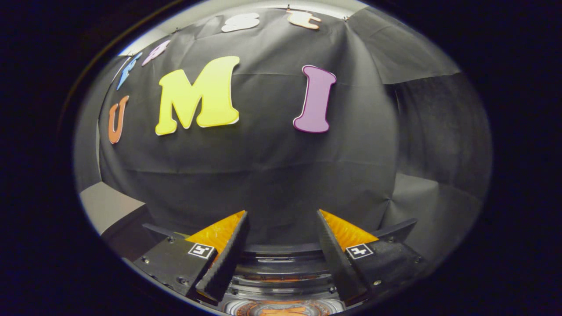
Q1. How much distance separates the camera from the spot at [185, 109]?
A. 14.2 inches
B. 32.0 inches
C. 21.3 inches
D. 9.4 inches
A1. A

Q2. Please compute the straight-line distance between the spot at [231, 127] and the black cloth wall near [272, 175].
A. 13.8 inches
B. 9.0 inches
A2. B

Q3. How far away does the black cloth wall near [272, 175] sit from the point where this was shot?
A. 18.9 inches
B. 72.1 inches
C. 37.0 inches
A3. A

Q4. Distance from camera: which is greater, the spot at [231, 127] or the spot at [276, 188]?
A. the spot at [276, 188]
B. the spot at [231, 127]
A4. A

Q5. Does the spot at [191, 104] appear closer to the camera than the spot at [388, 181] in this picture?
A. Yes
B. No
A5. A

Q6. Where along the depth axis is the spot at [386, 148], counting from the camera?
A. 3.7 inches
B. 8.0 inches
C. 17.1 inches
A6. C

